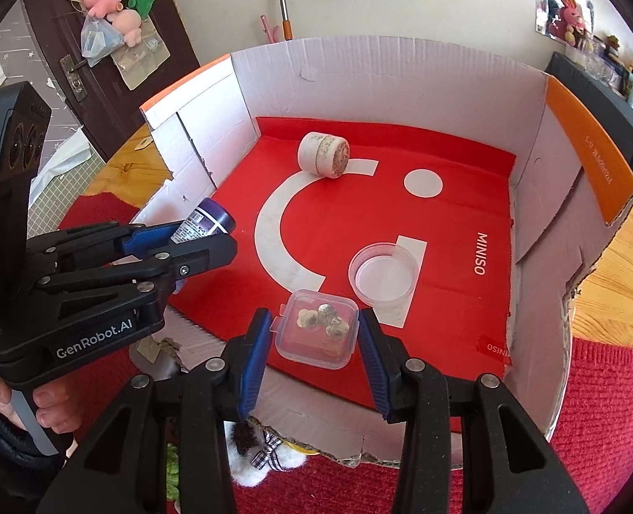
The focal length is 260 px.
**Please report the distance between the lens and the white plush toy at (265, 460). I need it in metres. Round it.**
0.10

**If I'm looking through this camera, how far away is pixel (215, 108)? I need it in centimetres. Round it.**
20

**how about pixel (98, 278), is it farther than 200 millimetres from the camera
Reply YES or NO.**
NO

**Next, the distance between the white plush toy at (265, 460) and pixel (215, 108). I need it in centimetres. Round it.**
27

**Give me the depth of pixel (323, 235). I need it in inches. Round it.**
7

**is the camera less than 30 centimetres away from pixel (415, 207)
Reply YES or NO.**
YES

